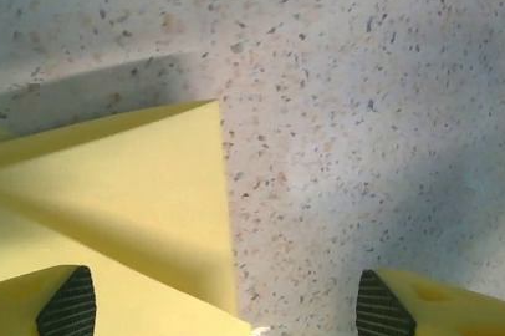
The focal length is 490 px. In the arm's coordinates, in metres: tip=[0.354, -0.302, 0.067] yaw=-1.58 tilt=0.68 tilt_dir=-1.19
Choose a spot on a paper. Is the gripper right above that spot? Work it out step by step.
Paper: at (121, 196)
Going straight down, the gripper lands at: (121, 205)
Error right in the image ≈ 0.000 m
Error up in the image ≈ 0.003 m
Image right, in the arm's axes = (cos(yaw), sin(yaw)) = (cos(-1.58), sin(-1.58)) = (-0.009, -1.000)
Image up, in the arm's axes = (-sin(yaw), cos(yaw)) = (1.000, -0.009)
Move = error right × image right + error up × image up = 0.000 × (-0.009, -1.000) + 0.003 × (1.000, -0.009) = (0.003, 0.000) m
Target = tip + move = (0.354, -0.302) + (0.003, 0.000) = (0.357, -0.302) m
Distance to move = √(0.003² + 0.000²) = 0.003 m
Lined up (within 0.02 m)? 0.003 < 0.02, so yes
